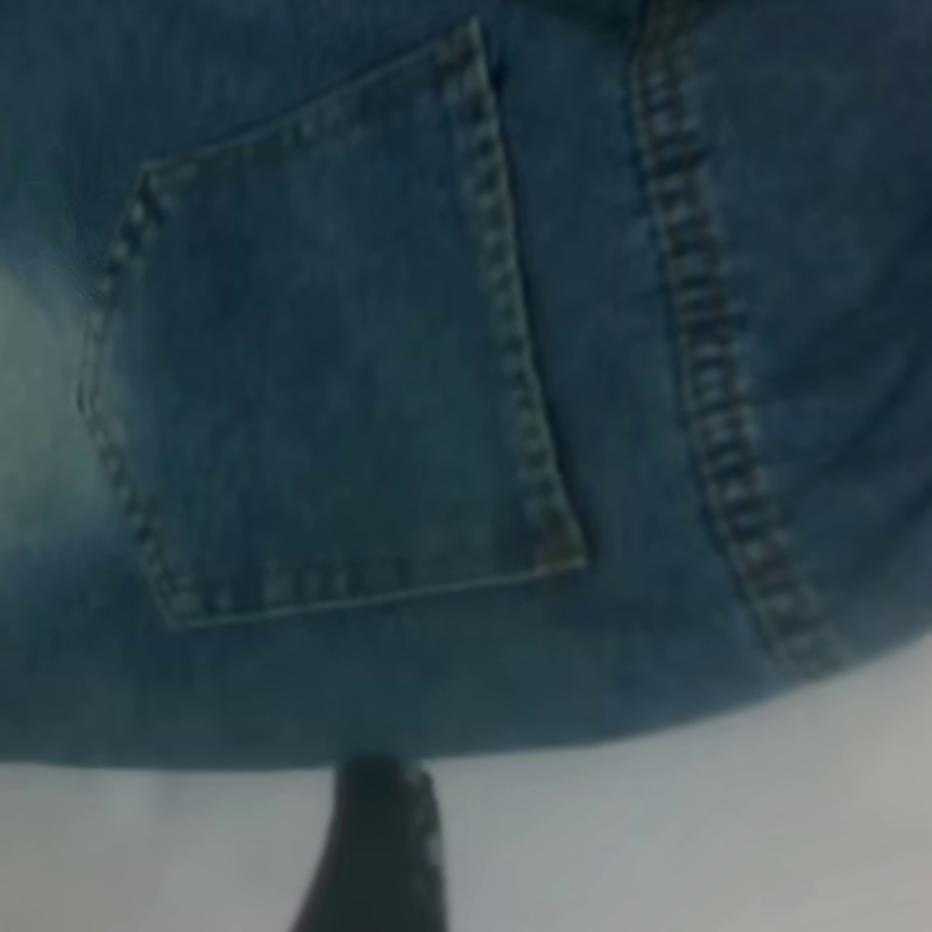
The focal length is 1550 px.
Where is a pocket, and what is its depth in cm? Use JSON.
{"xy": [338, 330], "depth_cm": 34.4}
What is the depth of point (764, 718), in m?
0.294
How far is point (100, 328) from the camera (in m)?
0.382
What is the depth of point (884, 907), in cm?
28.0
